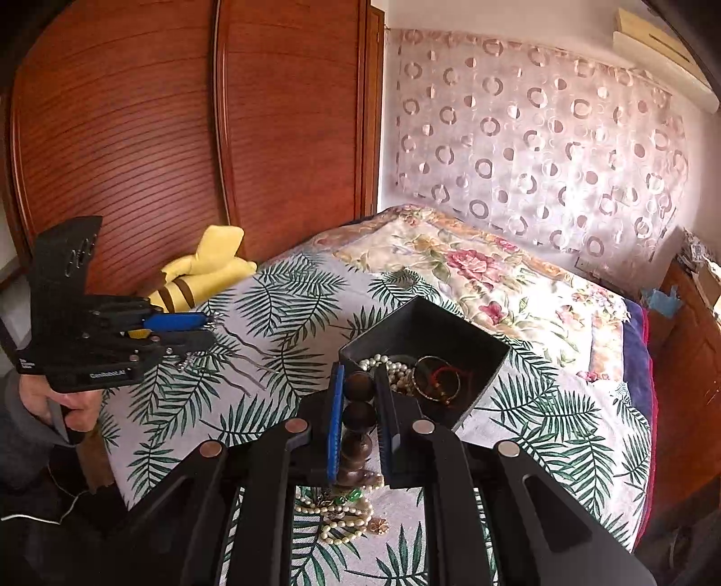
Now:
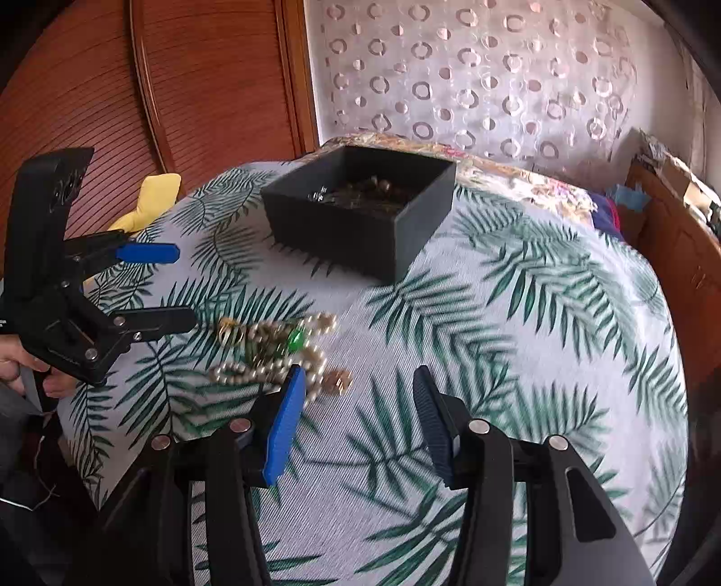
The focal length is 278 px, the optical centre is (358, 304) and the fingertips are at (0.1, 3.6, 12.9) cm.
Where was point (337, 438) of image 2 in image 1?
[370, 560]
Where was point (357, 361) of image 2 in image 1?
[394, 513]
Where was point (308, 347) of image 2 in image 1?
[362, 498]
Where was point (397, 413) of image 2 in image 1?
[412, 551]
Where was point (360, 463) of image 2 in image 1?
[382, 577]
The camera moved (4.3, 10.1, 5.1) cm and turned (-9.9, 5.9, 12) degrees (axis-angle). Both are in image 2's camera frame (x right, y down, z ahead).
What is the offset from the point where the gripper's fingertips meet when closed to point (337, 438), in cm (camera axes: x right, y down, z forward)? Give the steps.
In image 1: (370, 560)
Lens distortion: too large to triangulate
Depth ≈ 13.4 cm
Right of the camera ≈ -1.1 cm
Down from the camera ≈ 7.0 cm
Offset = (right, down, depth) − fingertips = (-1.1, 7.0, 13.4) − (0.1, 3.6, 12.9) = (-1.2, 3.4, 0.5) cm
Between the fingers? no
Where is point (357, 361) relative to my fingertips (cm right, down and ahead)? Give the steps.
In image 1: (394, 513)
Lens distortion: too large to triangulate
Depth ≈ 16.5 cm
Right of the camera = (x − centre x) × depth ÷ focal length = (357 − 358) × 16.5 ÷ 278 = -0.1 cm
Down from the camera = (y − centre y) × depth ÷ focal length = (361 − 304) × 16.5 ÷ 278 = 3.4 cm
Offset = (right, down, depth) − fingertips = (-0.1, 3.4, 16.5) − (0.1, 3.6, 12.9) = (-0.2, -0.2, 3.6) cm
Between the fingers? no
